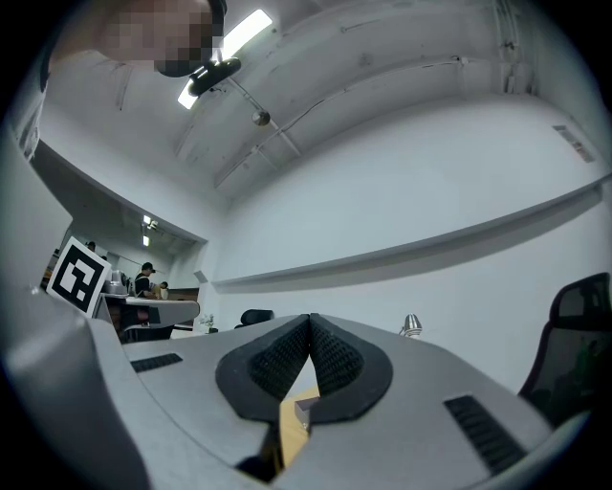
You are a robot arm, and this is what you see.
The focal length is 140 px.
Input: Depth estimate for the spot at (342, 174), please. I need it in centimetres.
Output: 127.5 centimetres
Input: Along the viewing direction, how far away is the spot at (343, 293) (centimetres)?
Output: 100.8 centimetres
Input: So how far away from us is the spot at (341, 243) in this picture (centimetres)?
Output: 100.1 centimetres
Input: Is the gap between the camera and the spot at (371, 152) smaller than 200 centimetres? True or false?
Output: true
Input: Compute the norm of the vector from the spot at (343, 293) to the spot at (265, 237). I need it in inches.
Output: 39.5 inches
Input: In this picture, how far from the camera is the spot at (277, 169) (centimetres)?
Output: 212.3 centimetres
